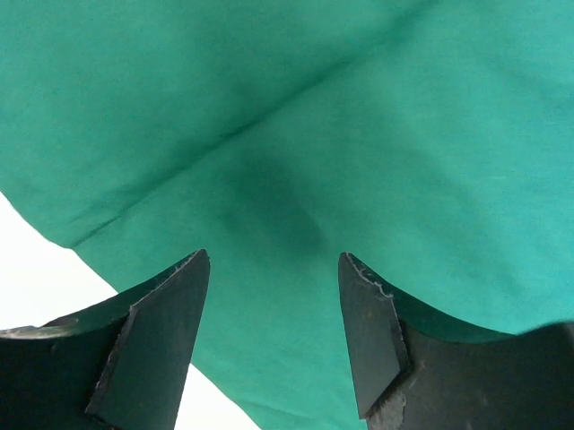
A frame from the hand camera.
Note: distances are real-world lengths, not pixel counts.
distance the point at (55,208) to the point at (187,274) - 11.0 centimeters
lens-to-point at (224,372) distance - 23.2 centimeters
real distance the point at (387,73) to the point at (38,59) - 14.1 centimeters
